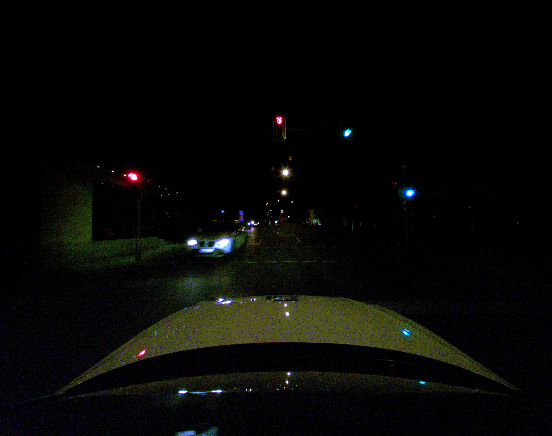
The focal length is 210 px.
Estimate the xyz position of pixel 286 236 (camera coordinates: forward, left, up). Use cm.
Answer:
(1772, -53, -169)

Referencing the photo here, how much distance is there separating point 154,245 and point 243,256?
5748mm

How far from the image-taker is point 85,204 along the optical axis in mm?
7127

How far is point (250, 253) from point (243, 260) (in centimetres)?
138

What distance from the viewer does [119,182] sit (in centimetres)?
861

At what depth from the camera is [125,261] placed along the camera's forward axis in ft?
24.2

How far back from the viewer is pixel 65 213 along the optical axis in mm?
6459

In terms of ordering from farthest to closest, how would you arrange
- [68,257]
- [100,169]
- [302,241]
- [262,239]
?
[262,239], [302,241], [100,169], [68,257]

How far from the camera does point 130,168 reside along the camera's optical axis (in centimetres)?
924

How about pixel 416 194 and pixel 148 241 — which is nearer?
pixel 148 241

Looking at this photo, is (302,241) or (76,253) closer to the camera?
(76,253)

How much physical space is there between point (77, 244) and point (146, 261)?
2084mm

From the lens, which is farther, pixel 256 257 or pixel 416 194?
pixel 416 194

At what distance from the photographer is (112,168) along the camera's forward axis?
6.82m

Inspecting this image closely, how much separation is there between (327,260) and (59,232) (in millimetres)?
8574

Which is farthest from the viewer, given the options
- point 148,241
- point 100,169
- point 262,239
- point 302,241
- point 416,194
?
point 416,194

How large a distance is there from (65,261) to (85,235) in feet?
3.29

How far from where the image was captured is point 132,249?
9320 mm

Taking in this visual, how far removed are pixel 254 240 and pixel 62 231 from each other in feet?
32.6

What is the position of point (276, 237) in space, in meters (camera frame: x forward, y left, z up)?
(17.04, 0.24, -1.67)

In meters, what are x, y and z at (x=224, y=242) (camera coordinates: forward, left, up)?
(8.24, 2.22, -1.00)

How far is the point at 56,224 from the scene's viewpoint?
6.18 meters

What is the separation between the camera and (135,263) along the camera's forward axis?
7.09 metres
